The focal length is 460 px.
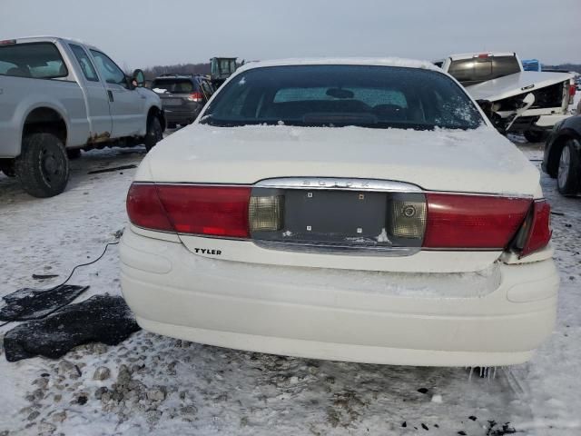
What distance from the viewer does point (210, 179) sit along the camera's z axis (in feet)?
5.81

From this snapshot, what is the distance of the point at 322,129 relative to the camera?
217 centimetres

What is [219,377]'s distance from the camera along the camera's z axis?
228 cm

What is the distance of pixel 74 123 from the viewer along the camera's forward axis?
6.39 metres

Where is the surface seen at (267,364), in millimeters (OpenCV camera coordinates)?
(-120, 762, 2387)

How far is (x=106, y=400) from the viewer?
2084mm

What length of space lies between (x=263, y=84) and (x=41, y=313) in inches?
79.4

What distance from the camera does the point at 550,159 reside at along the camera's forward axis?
6.29 m

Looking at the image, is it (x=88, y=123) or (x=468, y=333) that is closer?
(x=468, y=333)

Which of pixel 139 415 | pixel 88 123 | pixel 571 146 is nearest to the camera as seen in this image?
pixel 139 415

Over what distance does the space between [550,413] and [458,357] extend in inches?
25.4

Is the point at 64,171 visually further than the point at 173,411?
Yes

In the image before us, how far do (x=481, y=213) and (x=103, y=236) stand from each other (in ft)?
12.2

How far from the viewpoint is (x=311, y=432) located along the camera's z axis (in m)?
1.92

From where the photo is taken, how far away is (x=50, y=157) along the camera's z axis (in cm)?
586

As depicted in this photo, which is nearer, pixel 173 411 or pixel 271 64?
pixel 173 411

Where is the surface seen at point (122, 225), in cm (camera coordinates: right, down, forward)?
(-173, 8, 471)

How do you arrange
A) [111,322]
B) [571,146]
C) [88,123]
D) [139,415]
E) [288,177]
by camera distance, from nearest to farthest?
[288,177] < [139,415] < [111,322] < [571,146] < [88,123]

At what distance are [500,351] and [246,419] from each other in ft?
3.55

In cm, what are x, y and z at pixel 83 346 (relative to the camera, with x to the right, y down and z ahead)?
(-114, 71, 254)

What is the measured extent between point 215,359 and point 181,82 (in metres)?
12.5

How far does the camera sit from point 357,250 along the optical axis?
67.5 inches

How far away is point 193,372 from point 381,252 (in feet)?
3.98
